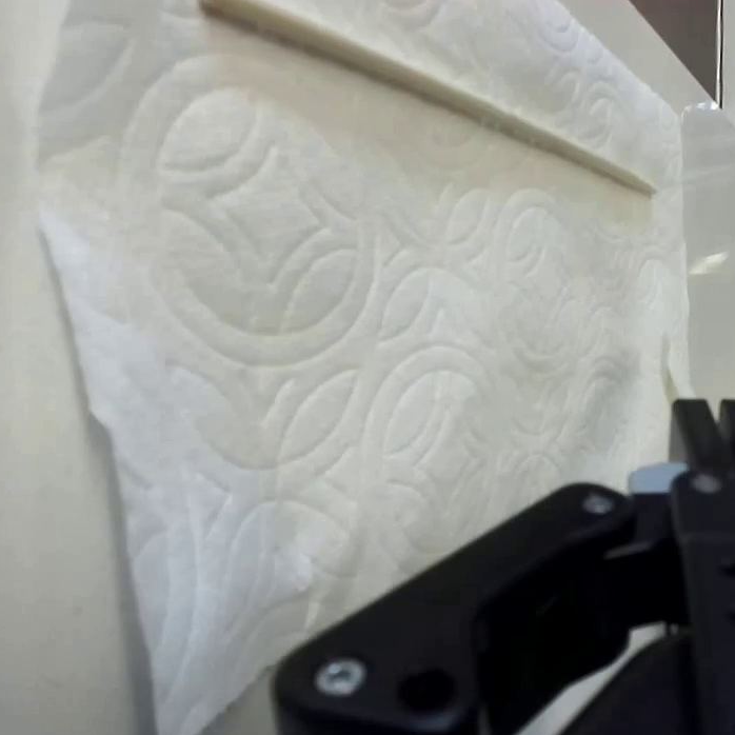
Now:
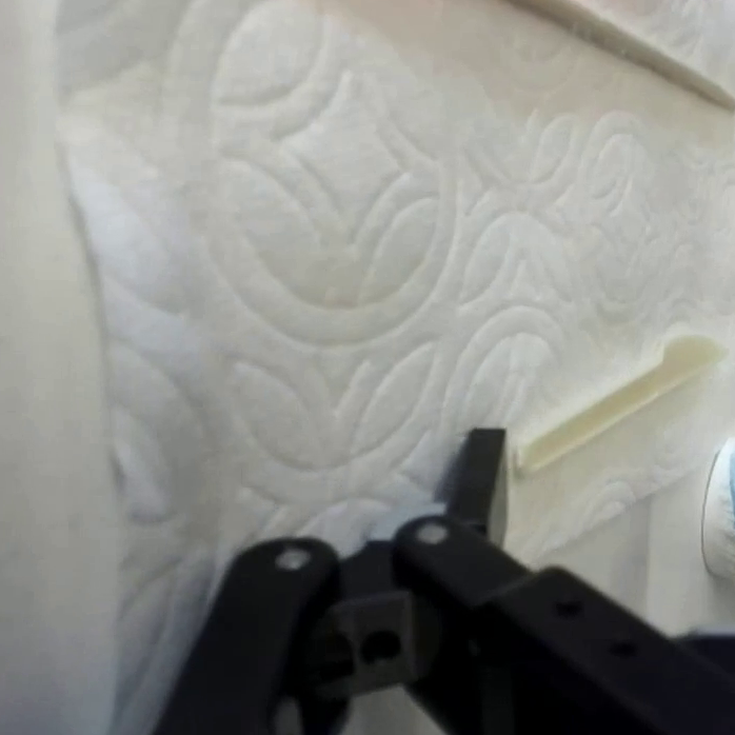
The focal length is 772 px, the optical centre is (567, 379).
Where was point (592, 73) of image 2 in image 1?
[502, 156]
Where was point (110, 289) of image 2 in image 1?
[70, 302]
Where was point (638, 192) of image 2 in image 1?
[554, 258]
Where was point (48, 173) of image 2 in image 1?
[26, 212]
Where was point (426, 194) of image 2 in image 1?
[346, 247]
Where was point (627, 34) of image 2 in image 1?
[534, 125]
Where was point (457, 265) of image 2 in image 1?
[376, 308]
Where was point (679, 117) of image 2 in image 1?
[593, 196]
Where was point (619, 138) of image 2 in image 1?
[532, 211]
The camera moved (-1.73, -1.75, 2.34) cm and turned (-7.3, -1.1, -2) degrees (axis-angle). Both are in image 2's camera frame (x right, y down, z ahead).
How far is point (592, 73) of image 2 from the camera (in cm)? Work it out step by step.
Same point in image 1: (502, 156)
Lens distortion: small
Corrected for the turn = (502, 156) rotated by (7.3, 1.1, 2) degrees = (524, 43)
Disparity in x = 524 - 592 = -68 px
Pixels from centre = 524 - 567 = -43 px
Depth = (focal length * move right - pixels from centre * move ahead) / disparity = (772 * (-1.73) - (-43) * 2.34) / (-68) = (-1335.56 - (-100.62)) / (-68) = -1234.94 / (-68) = 18.2 cm
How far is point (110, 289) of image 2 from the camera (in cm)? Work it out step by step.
Same point in image 1: (70, 302)
Lens distortion: small
Corrected for the turn = (70, 302) rotated by (7.3, 1.1, 2) degrees = (85, 185)
Disparity in y = 185 - 289 = -104 px
Pixels from centre = 185 - 379 = -194 px
Depth = (focal length * move down - pixels from centre * move ahead) / disparity = (772 * (-1.75) - (-194) * 2.34) / (-104) = (-1351 - (-453.96)) / (-104) = -897.04 / (-104) = 8.6 cm
